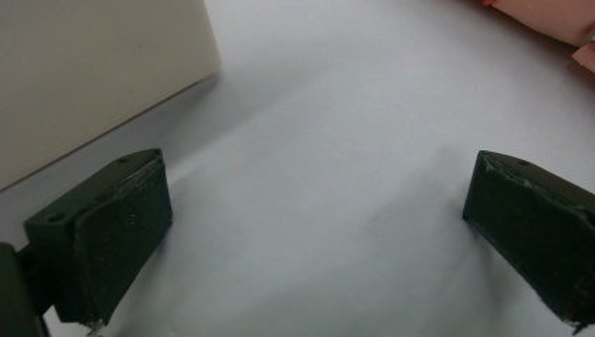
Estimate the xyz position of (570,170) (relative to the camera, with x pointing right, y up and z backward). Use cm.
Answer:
(8.7, -0.1, -9.6)

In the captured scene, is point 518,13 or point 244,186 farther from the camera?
point 518,13

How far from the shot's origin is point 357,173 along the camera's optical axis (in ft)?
0.339

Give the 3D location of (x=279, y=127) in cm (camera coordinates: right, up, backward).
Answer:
(-0.6, 1.5, -11.0)

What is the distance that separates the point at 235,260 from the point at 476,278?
0.072 m

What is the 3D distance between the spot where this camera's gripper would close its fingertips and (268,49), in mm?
56

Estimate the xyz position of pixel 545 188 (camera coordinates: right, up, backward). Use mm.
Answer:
(50, -4, -61)

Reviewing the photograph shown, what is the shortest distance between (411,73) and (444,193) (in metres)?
0.050

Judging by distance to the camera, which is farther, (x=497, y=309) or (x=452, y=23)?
(x=452, y=23)

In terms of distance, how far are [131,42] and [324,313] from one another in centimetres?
9.3

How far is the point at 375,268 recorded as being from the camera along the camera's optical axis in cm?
9.1

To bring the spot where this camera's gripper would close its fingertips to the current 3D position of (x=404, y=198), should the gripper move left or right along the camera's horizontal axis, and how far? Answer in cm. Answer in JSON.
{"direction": "right", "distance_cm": 2.5}

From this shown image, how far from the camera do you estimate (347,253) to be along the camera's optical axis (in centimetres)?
9.2

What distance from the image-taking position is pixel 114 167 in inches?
2.86

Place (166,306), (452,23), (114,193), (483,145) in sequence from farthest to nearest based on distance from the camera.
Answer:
(452,23), (483,145), (166,306), (114,193)

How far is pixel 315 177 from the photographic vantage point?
0.102 m

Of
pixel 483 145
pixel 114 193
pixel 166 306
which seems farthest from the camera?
pixel 483 145

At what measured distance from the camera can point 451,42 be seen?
128 mm

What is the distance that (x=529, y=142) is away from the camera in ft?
0.360

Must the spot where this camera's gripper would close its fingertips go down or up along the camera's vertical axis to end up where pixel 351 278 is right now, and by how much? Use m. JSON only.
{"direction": "down", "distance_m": 0.030}

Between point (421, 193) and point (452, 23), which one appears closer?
point (421, 193)

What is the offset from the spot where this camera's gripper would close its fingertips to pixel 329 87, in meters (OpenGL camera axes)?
(0.002, 0.033, -0.006)

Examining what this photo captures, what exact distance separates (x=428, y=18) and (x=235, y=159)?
0.346 feet

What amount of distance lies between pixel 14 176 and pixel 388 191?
11.6 cm

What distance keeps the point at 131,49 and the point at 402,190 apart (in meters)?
0.093

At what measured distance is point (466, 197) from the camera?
0.101 metres

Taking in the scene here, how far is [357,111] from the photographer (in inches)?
4.46
